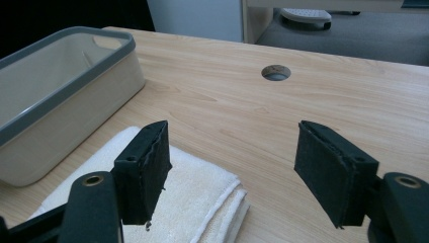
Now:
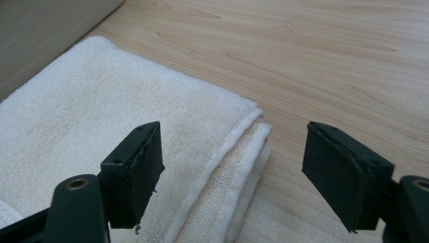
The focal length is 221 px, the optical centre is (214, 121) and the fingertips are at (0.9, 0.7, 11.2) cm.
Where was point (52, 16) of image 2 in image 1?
[96, 104]
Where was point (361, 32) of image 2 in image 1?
[316, 115]
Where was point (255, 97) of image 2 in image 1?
[240, 165]
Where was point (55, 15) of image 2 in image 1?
[98, 103]
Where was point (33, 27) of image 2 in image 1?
[84, 113]
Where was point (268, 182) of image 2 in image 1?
[247, 229]
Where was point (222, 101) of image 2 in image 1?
[214, 176]
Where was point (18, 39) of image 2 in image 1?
[73, 122]
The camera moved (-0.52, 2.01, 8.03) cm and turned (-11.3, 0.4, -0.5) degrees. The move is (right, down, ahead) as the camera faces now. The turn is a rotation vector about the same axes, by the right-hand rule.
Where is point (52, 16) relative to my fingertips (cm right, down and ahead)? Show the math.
Same point in image 1: (96, 104)
Lens distortion: small
With the camera's turn undone = (96, 104) rotated by (11.3, -0.4, 0.5) degrees = (90, 58)
Parallax in y = 58 - 16 = 42 px
Pixels from centre = 58 - 121 = -63 px
Depth = (focal length × move down - pixels from centre × move ahead) / parallax = (221 × 2.01 - (-63) × 8.03) / 42 = (444.21 - (-505.89)) / 42 = 950.1 / 42 = 22.6 cm
Right of the camera ≈ -16.8 cm
Down from the camera ≈ -10.8 cm
From the fingertips = (right, down, depth) - fingertips = (-16.8, -10.8, 22.6) - (0.9, 0.7, 11.2) = (-17.7, -11.5, 11.4) cm
Between the fingers? no
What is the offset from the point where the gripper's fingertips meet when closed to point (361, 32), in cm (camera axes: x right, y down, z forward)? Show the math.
Same point in image 1: (316, 115)
Lens distortion: small
With the camera's turn undone = (316, 115) rotated by (11.3, -0.4, 0.5) degrees = (317, 72)
Parallax in x = 317 - 361 = -44 px
Pixels from centre = 317 - 214 = 103 px
Depth = (focal length × move right - pixels from centre × move ahead) / parallax = (221 × (-0.52) - 103 × 8.03) / (-44) = (-114.92 - 827.09) / (-44) = -942.01 / (-44) = 21.4 cm
Right of the camera ≈ 14.5 cm
Down from the camera ≈ -8.7 cm
From the fingertips = (right, down, depth) - fingertips = (14.5, -8.7, 21.4) - (0.9, 0.7, 11.2) = (13.6, -9.4, 10.2) cm
Between the fingers? no
